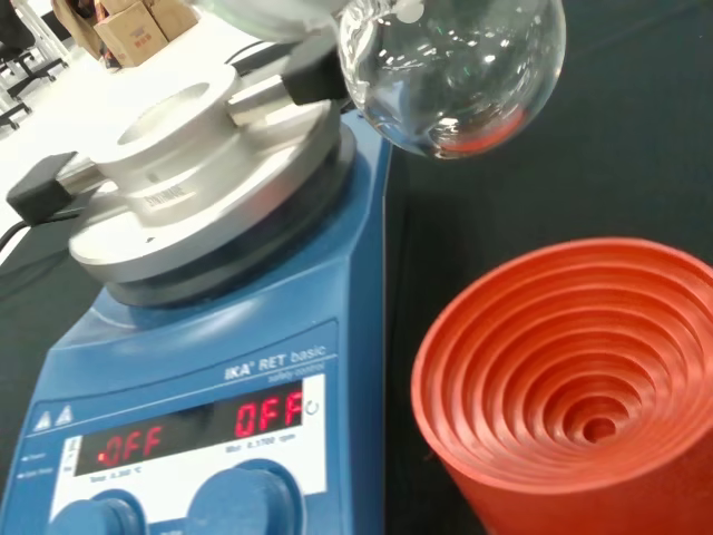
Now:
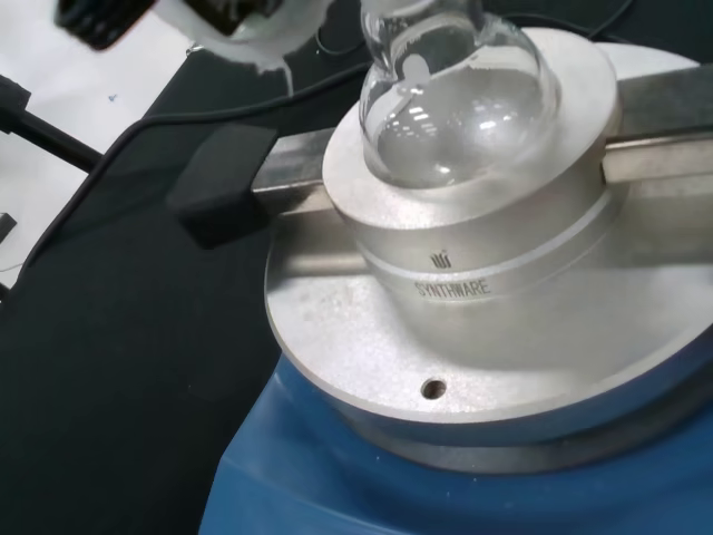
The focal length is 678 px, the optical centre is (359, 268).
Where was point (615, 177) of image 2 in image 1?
[238, 121]
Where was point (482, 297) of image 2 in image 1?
[182, 197]
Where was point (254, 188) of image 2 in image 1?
[58, 177]
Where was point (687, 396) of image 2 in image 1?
[295, 228]
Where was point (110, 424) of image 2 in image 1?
out of view
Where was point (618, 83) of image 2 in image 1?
[239, 74]
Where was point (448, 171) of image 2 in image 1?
[149, 126]
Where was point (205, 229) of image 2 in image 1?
[29, 208]
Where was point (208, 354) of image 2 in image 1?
hidden
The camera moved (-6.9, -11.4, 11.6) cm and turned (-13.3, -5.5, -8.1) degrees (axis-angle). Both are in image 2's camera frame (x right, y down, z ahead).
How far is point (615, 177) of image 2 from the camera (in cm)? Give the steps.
Match in image 1: (238, 121)
Lens distortion: small
Without the rotation = (238, 121) rotated by (13.3, 5.5, 8.1) degrees = (332, -65)
Parallax in x = 332 − 615 = -283 px
Pixels from centre = 332 − 359 = -27 px
Depth = (focal length × move right − pixels from centre × move ahead) / parallax = (678 × (-6.9) − (-27) × 11.6) / (-283) = (-4678.2 − (-313.2)) / (-283) = -4365 / (-283) = 15.4 cm
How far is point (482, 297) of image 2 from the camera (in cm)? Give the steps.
Match in image 1: (182, 197)
Lens distortion: small
Without the rotation = (182, 197) rotated by (13.3, 5.5, 8.1) degrees = (266, 13)
Parallax in y = 13 − 297 = -284 px
Pixels from centre = 13 − 268 = -255 px
Depth = (focal length × move down − pixels from centre × move ahead) / parallax = (678 × (-11.4) − (-255) × 11.6) / (-284) = (-7729.2 − (-2958)) / (-284) = -4771.2 / (-284) = 16.8 cm
